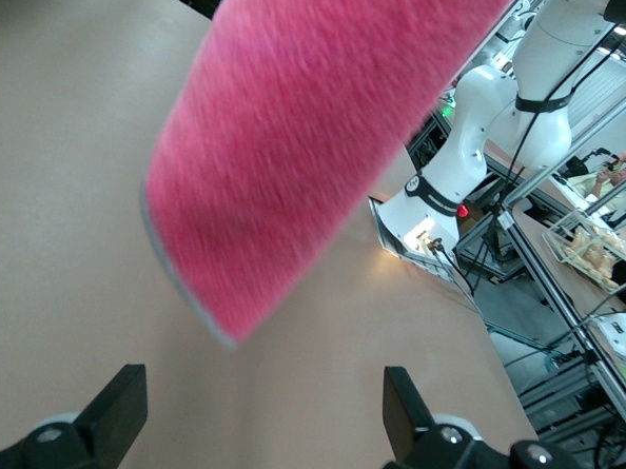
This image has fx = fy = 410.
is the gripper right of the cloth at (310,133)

nope

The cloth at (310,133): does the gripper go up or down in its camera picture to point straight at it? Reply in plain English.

Up, in its own frame.

